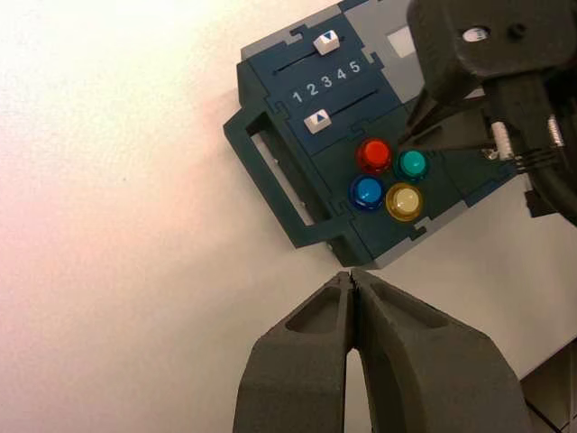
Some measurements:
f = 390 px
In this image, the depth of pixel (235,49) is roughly 42 cm.
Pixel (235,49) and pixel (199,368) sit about 33 cm from each other.
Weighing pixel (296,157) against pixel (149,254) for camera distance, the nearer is pixel (296,157).
